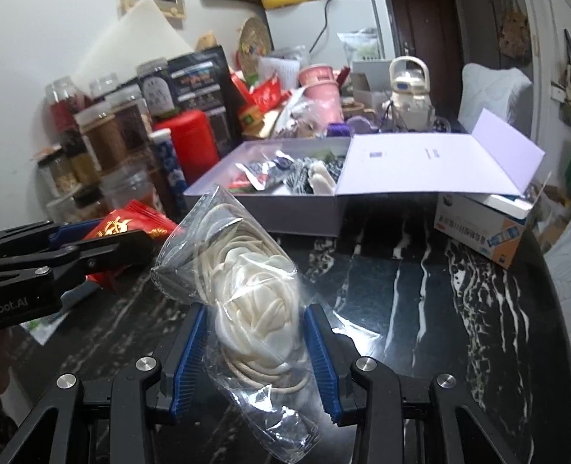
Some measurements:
Looking at this photo, what's the depth of the small carton located at (x=483, y=226)? Answer: 256 mm
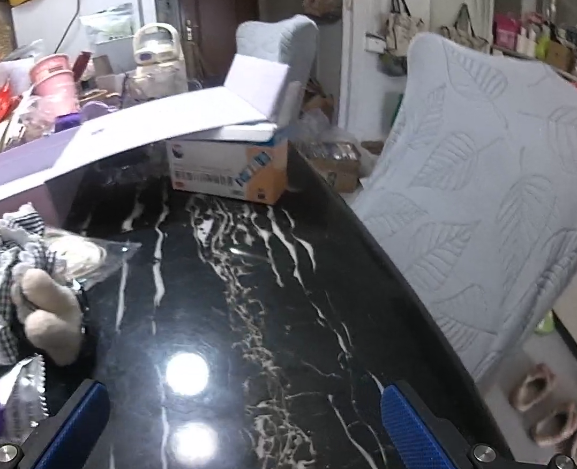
Looking at this photo, what's the depth of the purple box located at (x=1, y=186)? Answer: 382 mm
